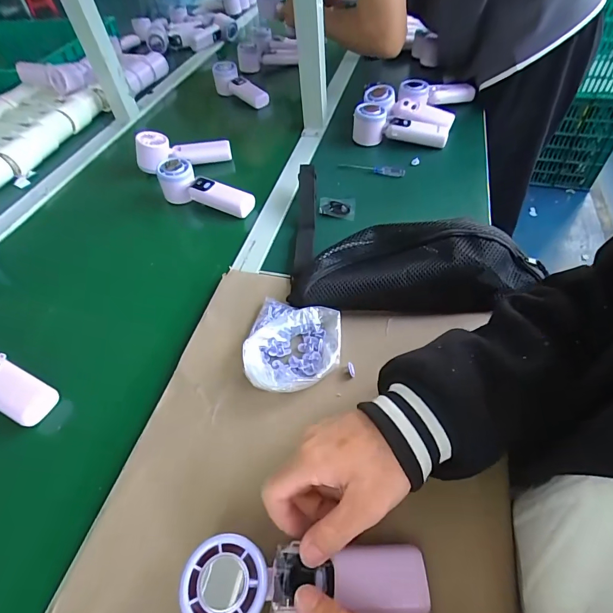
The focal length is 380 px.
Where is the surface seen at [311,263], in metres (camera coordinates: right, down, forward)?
(0.006, -0.056, 0.502)

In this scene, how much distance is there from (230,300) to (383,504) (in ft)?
0.992

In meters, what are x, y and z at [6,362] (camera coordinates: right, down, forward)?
(-0.330, 0.062, 0.419)

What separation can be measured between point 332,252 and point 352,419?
22.4 cm

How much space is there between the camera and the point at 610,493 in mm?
215

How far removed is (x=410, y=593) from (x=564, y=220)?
1804 millimetres

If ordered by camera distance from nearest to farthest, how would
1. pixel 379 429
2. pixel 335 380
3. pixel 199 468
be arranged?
pixel 379 429 < pixel 199 468 < pixel 335 380

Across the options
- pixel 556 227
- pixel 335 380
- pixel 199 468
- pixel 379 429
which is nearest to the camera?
pixel 379 429

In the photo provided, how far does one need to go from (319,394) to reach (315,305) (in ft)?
0.334

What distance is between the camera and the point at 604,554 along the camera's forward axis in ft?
0.697

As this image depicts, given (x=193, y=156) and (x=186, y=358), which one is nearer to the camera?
(x=186, y=358)

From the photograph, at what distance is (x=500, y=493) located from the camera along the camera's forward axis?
0.303 m

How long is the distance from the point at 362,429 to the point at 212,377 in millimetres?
199

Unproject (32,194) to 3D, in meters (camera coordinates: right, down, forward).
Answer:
(-0.506, -0.206, 0.703)

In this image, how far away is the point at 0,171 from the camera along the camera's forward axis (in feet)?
2.243

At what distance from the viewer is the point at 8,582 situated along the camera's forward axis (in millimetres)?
450

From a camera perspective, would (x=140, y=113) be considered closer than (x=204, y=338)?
No

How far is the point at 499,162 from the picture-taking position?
90.3 cm

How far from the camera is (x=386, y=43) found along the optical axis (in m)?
0.778

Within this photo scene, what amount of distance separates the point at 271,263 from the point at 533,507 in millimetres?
385

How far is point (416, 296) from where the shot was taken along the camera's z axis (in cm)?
45.1

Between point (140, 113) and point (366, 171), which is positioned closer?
point (366, 171)

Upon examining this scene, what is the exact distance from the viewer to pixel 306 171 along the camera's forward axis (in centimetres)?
58.5
